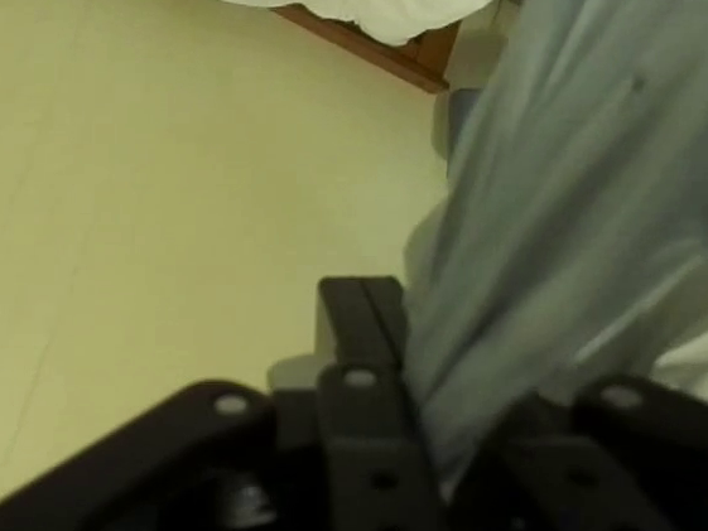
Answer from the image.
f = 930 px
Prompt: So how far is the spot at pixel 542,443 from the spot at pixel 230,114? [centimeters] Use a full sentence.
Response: The 3D distance between the spot at pixel 542,443 and the spot at pixel 230,114 comes to 179.8 centimeters.

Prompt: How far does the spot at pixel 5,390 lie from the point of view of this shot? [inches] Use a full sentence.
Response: In camera coordinates, the spot at pixel 5,390 has a depth of 64.1 inches.

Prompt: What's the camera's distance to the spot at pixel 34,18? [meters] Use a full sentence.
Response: The spot at pixel 34,18 has a depth from the camera of 1.627 meters.

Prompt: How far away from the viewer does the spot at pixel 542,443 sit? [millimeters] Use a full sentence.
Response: The estimated depth of the spot at pixel 542,443 from the camera is 111 millimeters.

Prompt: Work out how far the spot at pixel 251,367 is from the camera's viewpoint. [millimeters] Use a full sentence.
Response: The estimated depth of the spot at pixel 251,367 from the camera is 1899 millimeters.

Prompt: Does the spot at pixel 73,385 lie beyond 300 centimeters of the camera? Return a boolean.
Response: False

